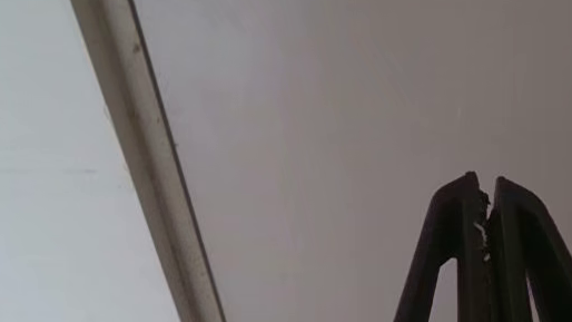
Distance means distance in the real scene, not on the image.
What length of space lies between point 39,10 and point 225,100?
0.502ft

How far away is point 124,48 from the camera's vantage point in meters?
0.639

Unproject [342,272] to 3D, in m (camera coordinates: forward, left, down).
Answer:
(0.746, -0.058, 0.114)

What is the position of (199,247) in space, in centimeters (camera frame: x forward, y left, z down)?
(75.8, 8.5, 8.9)

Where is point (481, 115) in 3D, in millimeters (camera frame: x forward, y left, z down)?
(616, -168, -40)

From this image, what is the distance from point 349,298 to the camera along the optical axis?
0.767 meters

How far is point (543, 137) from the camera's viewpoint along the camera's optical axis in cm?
61.8

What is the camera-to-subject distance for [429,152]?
0.646 metres

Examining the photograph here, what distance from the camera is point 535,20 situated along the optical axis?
0.561 m

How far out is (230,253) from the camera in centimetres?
75.5

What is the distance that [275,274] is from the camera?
76.3 centimetres

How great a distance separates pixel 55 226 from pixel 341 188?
10.71 inches

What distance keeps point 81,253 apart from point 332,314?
10.20 inches

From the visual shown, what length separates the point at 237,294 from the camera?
78.9 centimetres

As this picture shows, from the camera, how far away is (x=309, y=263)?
29.40 inches

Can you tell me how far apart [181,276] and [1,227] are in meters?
0.171

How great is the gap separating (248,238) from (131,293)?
136 mm

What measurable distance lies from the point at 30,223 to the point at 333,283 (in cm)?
29.4
